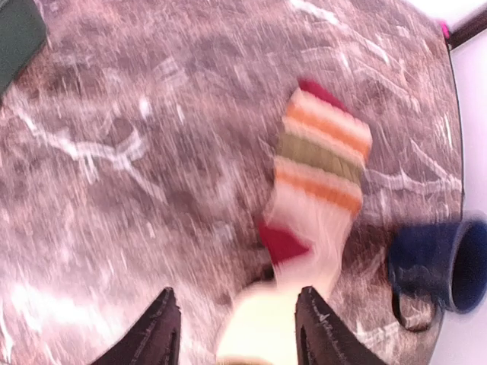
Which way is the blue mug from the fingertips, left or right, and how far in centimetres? 15.7 to the right
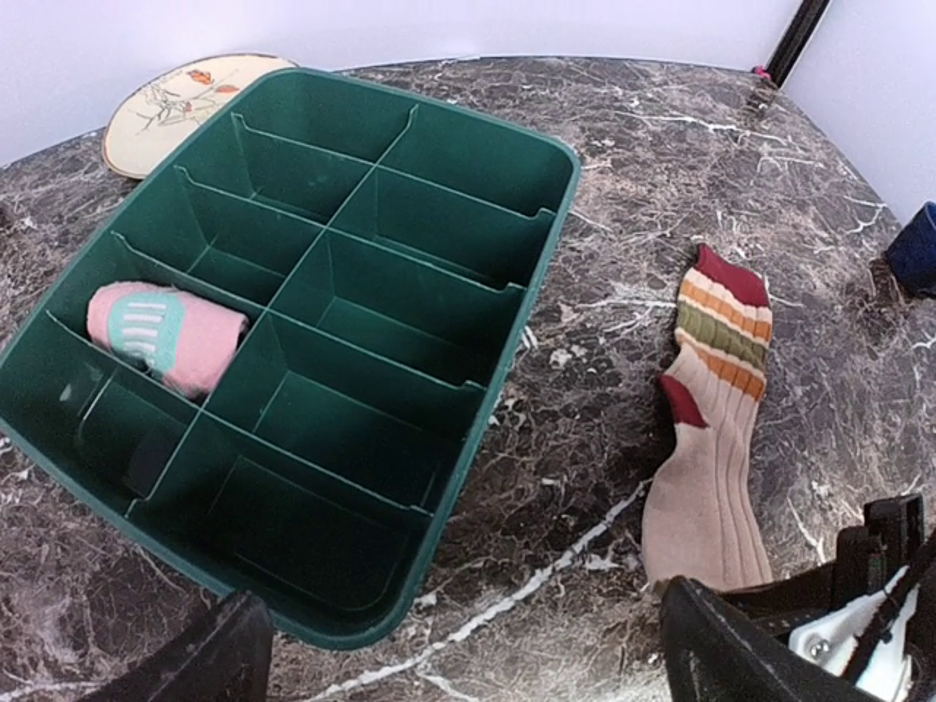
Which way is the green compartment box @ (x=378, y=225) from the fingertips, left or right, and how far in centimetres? 5.8 to the left
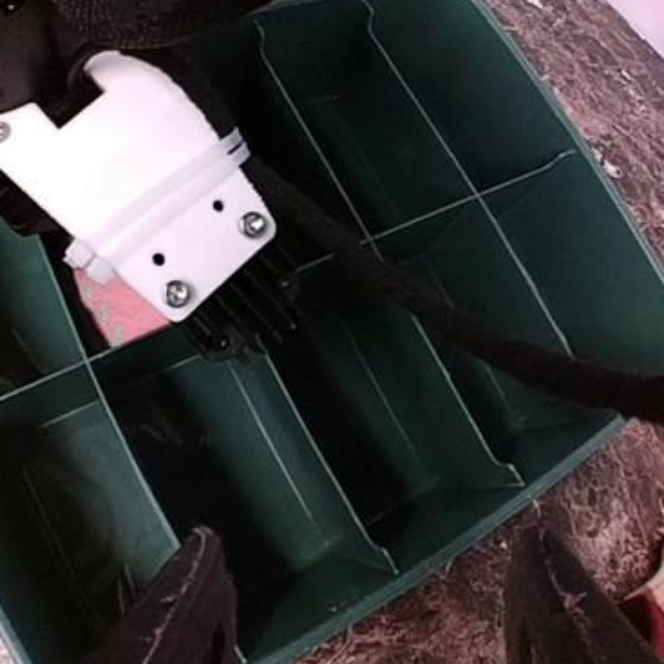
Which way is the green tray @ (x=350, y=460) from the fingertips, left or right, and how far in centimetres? 0.9 to the left
